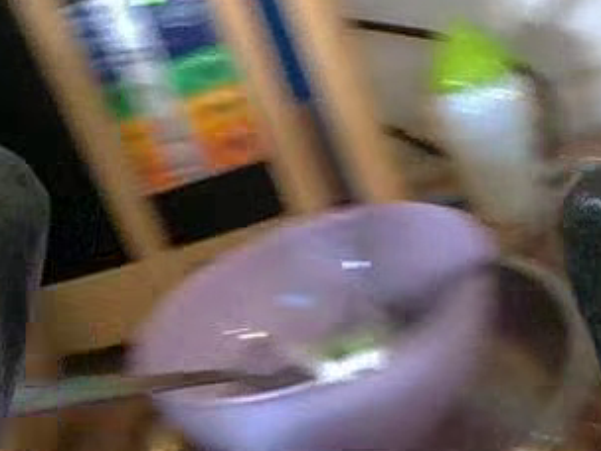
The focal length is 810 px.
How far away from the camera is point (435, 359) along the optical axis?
277 millimetres

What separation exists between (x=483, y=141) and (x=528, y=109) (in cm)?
3.1

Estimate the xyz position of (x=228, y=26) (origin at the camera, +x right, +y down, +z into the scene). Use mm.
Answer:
(-34, -93, 364)

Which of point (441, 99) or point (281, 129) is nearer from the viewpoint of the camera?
point (281, 129)

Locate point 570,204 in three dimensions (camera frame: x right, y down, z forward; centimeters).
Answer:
(3.4, -0.3, 10.3)

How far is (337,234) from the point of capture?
0.382m

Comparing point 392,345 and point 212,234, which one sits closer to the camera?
point 392,345

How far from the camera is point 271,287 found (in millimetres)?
377

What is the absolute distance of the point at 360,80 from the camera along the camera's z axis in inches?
15.74

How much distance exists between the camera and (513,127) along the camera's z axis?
0.437 metres

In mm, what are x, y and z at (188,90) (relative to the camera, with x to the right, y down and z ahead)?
(-54, -65, 378)

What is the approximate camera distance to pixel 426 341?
273 mm

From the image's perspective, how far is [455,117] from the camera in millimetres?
432

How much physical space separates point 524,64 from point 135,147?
27.0cm

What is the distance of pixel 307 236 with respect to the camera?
386mm

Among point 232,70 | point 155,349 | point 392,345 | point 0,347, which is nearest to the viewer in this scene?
point 0,347

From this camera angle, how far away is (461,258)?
0.326 m

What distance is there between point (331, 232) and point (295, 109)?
0.061 meters

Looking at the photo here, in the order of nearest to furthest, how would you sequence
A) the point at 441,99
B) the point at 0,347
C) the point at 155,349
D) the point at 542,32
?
the point at 0,347, the point at 155,349, the point at 441,99, the point at 542,32

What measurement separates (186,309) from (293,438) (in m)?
0.107

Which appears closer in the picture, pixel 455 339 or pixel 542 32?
pixel 455 339

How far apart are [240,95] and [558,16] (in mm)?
242

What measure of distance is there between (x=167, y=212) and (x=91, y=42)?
0.303 feet
